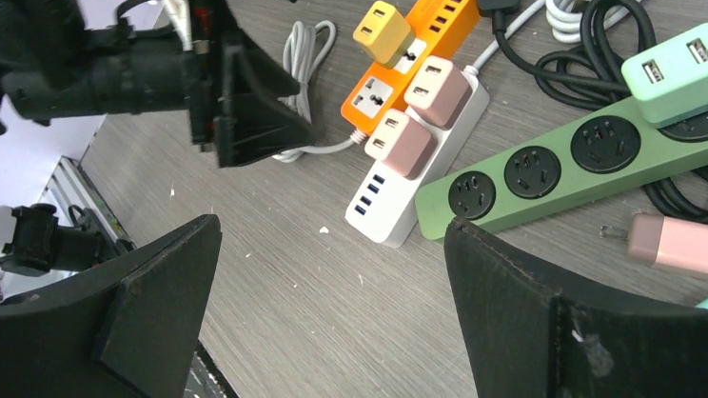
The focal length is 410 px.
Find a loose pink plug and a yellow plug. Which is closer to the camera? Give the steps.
Loose pink plug: at (686, 244), depth ~ 22.0 cm
Yellow plug: at (383, 31), depth ~ 34.6 cm
Compare the depths: 22.0 < 34.6
Answer: loose pink plug
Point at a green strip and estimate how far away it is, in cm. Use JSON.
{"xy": [548, 174], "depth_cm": 26.3}
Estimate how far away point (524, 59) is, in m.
0.341
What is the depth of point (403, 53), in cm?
37.4
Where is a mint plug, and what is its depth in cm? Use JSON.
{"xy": [686, 69], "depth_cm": 18.8}
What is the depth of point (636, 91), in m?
0.200
